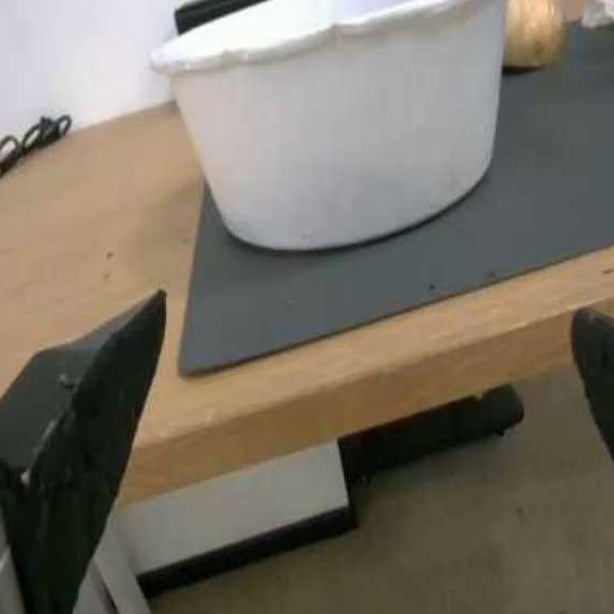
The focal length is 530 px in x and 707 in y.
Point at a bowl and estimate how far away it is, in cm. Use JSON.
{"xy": [348, 128], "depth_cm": 25.8}
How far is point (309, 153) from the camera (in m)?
0.265
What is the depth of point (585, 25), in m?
0.559
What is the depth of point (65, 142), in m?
0.725
